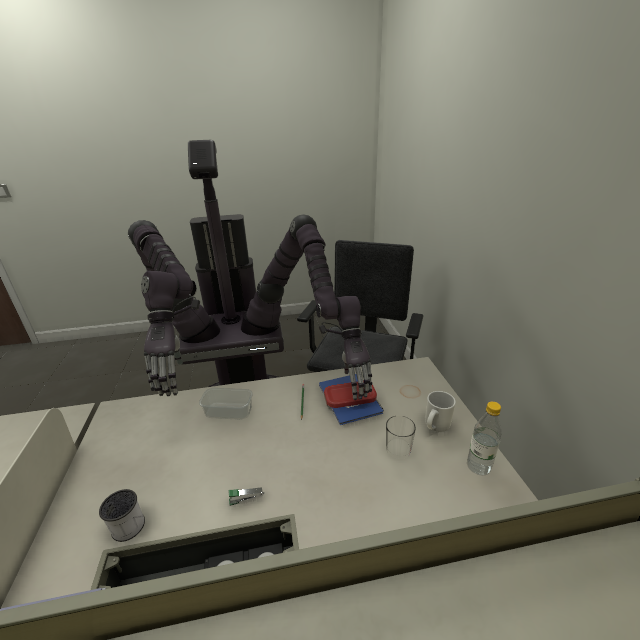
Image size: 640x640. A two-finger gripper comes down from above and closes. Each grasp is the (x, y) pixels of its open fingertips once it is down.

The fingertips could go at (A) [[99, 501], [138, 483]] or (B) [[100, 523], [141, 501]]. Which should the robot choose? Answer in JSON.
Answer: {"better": "B", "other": "misses"}

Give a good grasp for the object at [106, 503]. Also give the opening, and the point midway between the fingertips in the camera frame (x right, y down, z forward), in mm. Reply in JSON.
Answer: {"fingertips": [[100, 525], [141, 500]], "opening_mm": 90, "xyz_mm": [-459, 446, 869]}

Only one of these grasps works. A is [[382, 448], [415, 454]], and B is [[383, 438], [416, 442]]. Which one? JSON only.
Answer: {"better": "B", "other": "misses"}

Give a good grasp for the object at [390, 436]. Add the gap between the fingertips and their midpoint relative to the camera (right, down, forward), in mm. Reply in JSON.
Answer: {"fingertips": [[383, 440], [415, 445]], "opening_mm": 86, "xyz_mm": [215, 333, 1017]}

